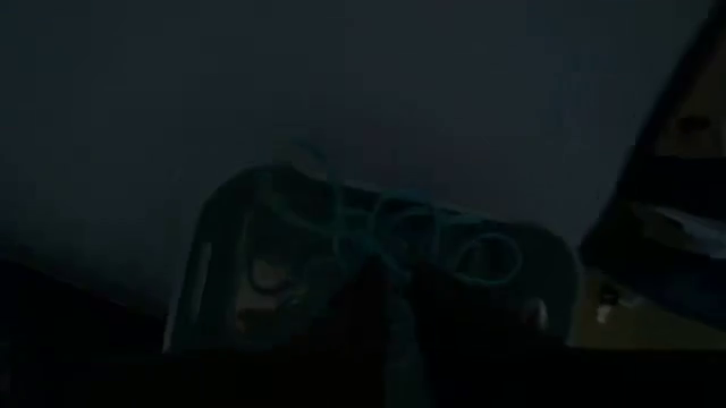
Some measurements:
Estimate the left/right move needed to align the gripper with the teal basket at column 227, row 215. Use millimetres. Leave out the unit. Positive means right. -73
How far forward of the tool tip is the teal basket at column 227, row 215, along the tool axis in millimetres? Leave out the unit. 59
